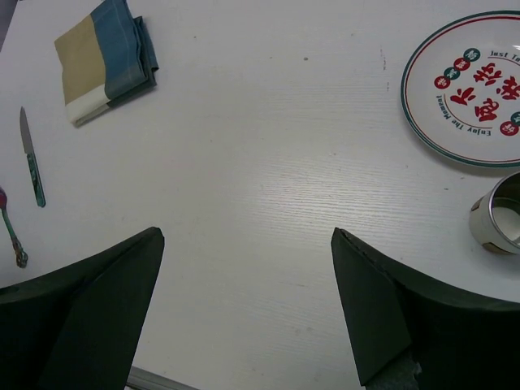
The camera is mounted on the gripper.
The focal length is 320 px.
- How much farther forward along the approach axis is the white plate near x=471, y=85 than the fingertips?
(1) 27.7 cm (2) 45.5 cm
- (1)
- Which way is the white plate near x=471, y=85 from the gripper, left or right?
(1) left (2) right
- (2)
